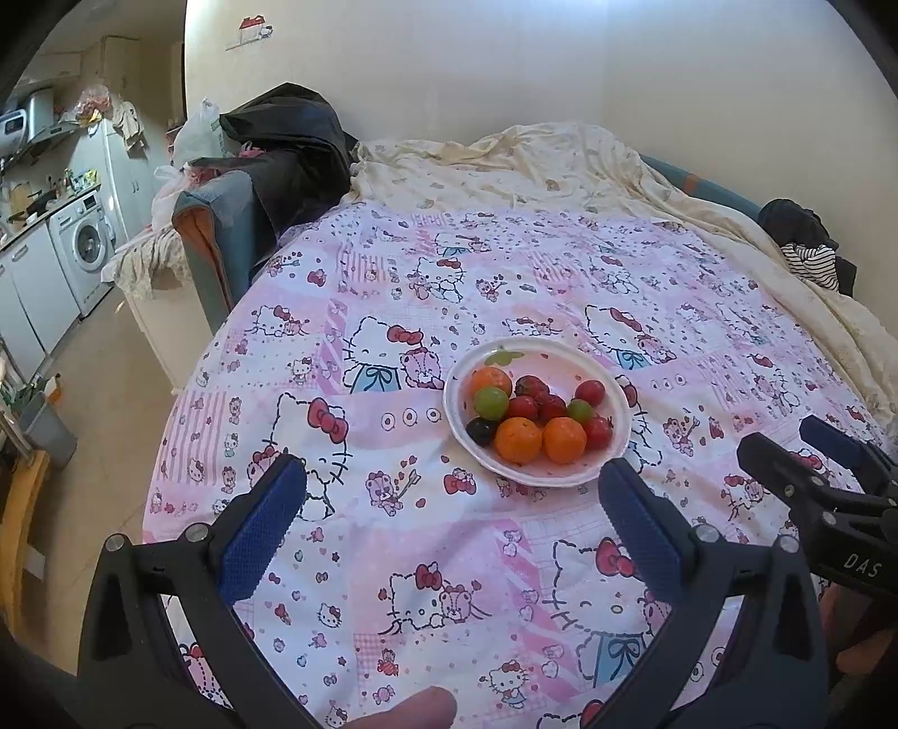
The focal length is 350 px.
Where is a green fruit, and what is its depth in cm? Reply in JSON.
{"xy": [491, 401], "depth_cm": 31.6}
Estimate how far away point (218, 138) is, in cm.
70.5
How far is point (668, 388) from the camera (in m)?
0.371
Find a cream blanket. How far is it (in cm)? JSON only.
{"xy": [568, 165], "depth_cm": 121.5}
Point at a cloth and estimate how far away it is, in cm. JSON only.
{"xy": [416, 570], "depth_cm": 21.3}
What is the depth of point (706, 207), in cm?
79.7
